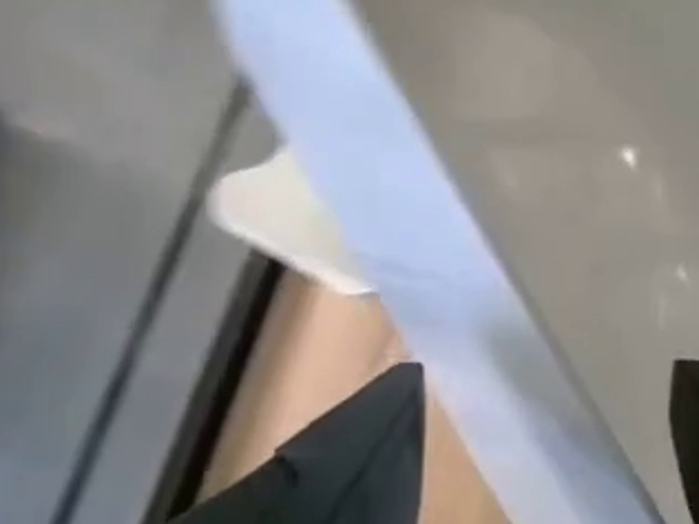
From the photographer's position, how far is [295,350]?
1.470ft

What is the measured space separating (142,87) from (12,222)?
0.68 meters

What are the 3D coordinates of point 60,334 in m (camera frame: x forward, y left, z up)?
(2.294, 0.827, -0.216)

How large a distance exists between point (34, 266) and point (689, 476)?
8.625 feet

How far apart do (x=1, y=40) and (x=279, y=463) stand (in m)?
3.42

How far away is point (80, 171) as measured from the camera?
2.54m

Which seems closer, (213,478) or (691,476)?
(691,476)

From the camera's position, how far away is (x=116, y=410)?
202.8cm

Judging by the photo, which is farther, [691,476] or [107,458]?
[107,458]

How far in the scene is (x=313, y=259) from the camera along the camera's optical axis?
0.38 m

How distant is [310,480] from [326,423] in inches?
0.58

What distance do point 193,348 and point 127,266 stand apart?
42.8 centimetres

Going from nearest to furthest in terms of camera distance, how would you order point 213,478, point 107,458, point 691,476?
point 691,476
point 213,478
point 107,458

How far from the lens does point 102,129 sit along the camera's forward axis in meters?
2.54

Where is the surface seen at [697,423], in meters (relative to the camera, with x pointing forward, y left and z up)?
(0.087, -0.045, -0.021)

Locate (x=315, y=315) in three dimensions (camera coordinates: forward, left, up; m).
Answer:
(0.446, 0.019, -0.032)

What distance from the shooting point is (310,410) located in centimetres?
42.5

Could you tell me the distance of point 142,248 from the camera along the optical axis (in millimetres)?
2190

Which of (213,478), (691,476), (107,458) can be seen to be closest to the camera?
(691,476)

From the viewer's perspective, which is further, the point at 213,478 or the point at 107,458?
the point at 107,458

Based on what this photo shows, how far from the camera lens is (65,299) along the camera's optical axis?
2343mm

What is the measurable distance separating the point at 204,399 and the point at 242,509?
0.41 m

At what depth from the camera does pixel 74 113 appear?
8.786ft
